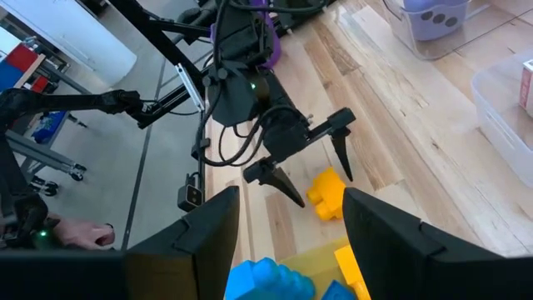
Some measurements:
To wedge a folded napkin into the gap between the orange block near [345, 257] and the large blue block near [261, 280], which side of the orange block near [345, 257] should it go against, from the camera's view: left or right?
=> Left
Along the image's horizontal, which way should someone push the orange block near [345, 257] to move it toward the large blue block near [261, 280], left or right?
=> Left
